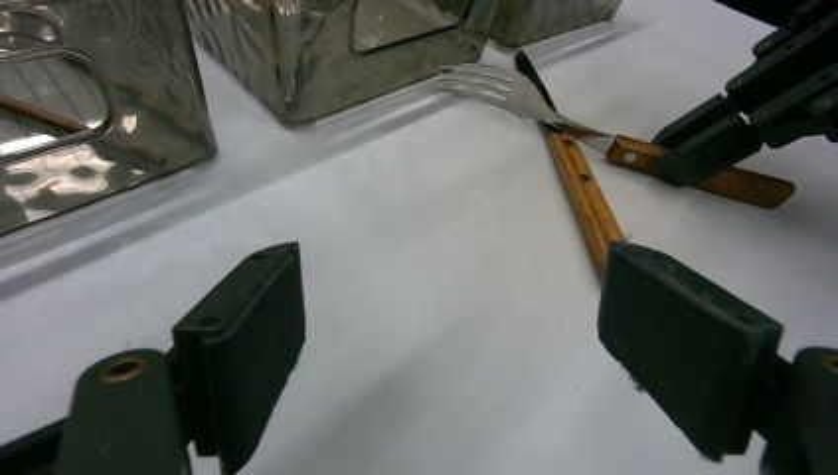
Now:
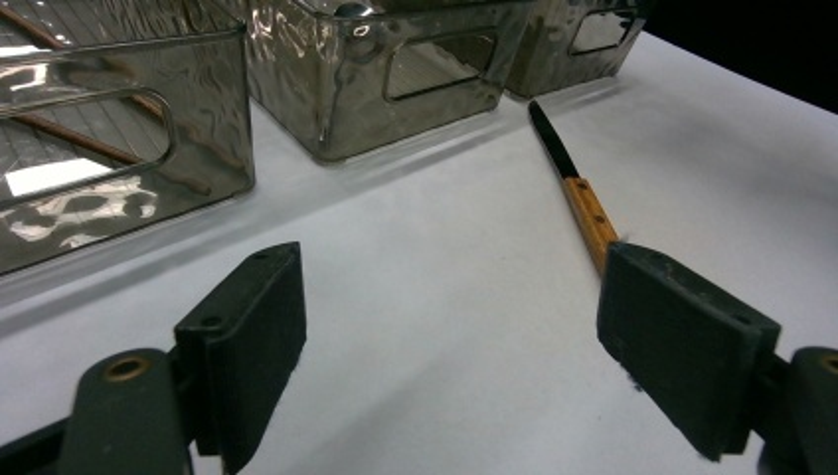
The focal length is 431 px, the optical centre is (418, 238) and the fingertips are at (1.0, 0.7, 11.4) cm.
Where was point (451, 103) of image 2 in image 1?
[429, 56]
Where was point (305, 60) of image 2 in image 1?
[261, 12]
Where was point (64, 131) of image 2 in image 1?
[5, 100]
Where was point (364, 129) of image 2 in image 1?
[334, 88]
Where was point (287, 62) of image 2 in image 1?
[243, 15]
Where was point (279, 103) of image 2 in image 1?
[241, 63]
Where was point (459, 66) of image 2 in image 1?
[439, 13]
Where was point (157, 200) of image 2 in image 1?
[107, 173]
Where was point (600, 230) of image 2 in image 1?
[585, 189]
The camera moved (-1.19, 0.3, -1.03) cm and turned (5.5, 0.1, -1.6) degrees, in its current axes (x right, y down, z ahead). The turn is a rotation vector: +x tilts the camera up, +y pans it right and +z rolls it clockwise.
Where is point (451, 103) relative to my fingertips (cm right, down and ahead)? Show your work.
Match in image 1: (429, 56)
Lens distortion: small
Corrected for the turn = (429, 56) rotated by (-5.5, -0.1, 1.6) degrees = (432, 103)
Shift in x = 432 - 451 = -19 px
Pixels from centre = 432 - 418 = 14 px
Depth = (focal length * move right - pixels from centre * move ahead) / shift = (431 * (-1.19) - 14 * (-1.03)) / (-19) = (-512.89 - (-14.42)) / (-19) = -498.47 / (-19) = 26.2 cm
Right of the camera = (x - centre x) * depth / focal length = (451 - 418) * 26.2 / 431 = 2.0 cm
Down from the camera = (y - centre y) * depth / focal length = (103 - 238) * 26.2 / 431 = -8.2 cm
From the fingertips = (right, down, depth) - fingertips = (2.0, -8.2, 26.2) - (1.0, 0.7, 11.4) = (1.0, -8.9, 14.8) cm
Between the fingers? no
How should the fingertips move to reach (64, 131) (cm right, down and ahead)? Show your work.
Match in image 1: (5, 100)
Lens distortion: small
Corrected for the turn = (5, 100) rotated by (-5.5, -0.1, 1.6) degrees = (18, 133)
Shift in x = 18 - 64 = -46 px
Pixels from centre = 18 - 418 = -400 px
Depth = (focal length * move right - pixels from centre * move ahead) / shift = (431 * (-1.19) - (-400) * (-1.03)) / (-46) = (-512.89 - 412) / (-46) = -924.89 / (-46) = 20.1 cm
Right of the camera ≈ -16.8 cm
Down from the camera ≈ -5.0 cm
From the fingertips = (right, down, depth) - fingertips = (-16.8, -5.0, 20.1) - (1.0, 0.7, 11.4) = (-17.8, -5.7, 8.7) cm
Between the fingers? no
